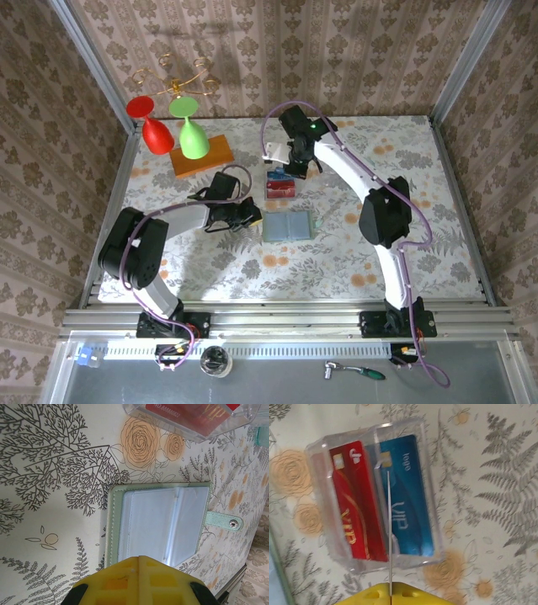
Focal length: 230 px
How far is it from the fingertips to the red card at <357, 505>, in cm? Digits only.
9.3
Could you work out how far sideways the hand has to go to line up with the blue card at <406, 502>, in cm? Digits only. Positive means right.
1.3
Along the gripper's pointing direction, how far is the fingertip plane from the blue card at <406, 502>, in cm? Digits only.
8.7
